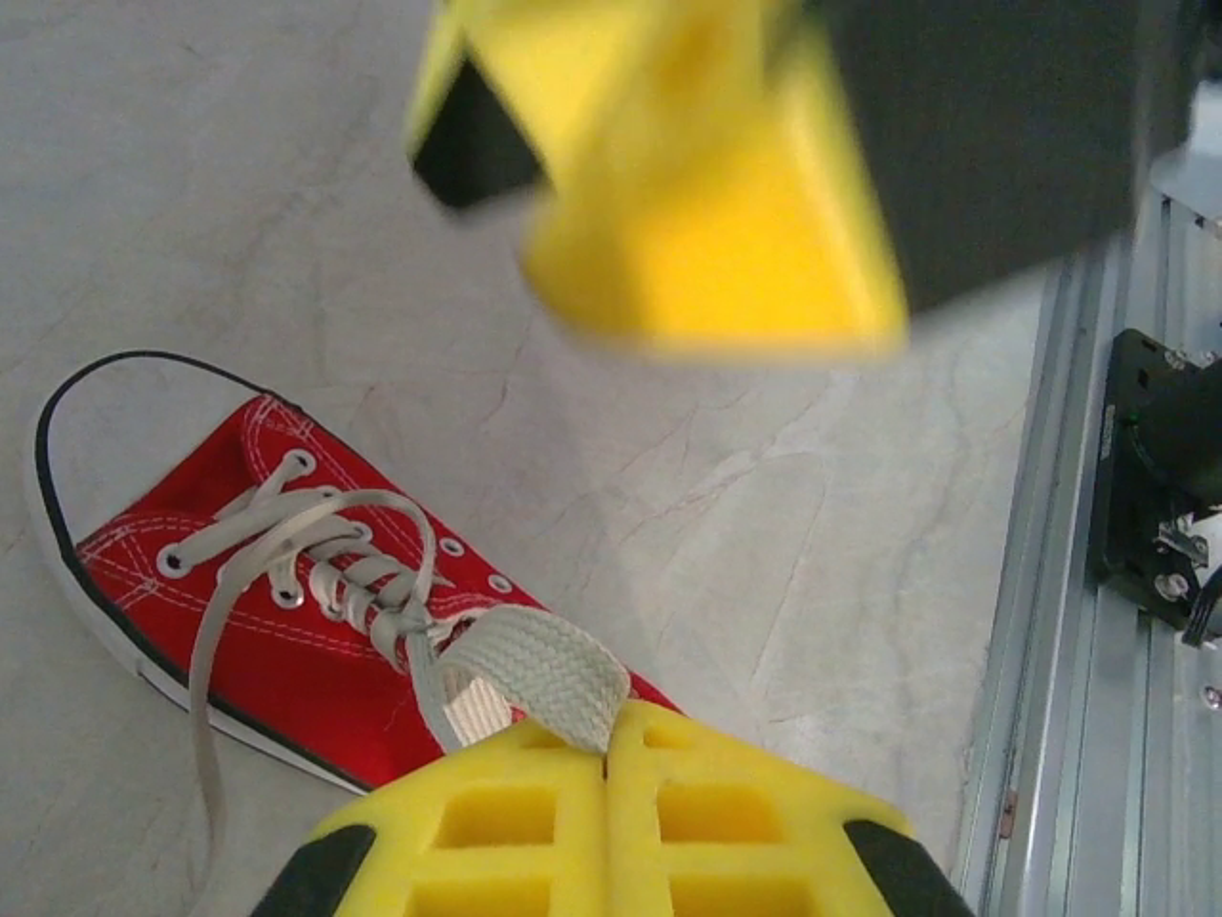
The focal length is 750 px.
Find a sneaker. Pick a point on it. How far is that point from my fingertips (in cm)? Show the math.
Where the fingertips would meet: at (606, 744), depth ≈ 9.3 cm
Sneaker: at (197, 505), depth ≈ 22.0 cm
Forward = object depth - fingertip depth = 22.0 - 9.3 = 12.7 cm
Right of the fingertips ≈ -12.0 cm
Down from the fingertips ≈ -2.2 cm
Distance = sqrt(forward^2 + right^2 + down^2) = sqrt(12.7^2 + (-12.0)^2 + (-2.2)^2) = 17.6 cm
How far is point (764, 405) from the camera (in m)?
0.357
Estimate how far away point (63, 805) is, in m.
0.205
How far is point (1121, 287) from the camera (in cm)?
50.7
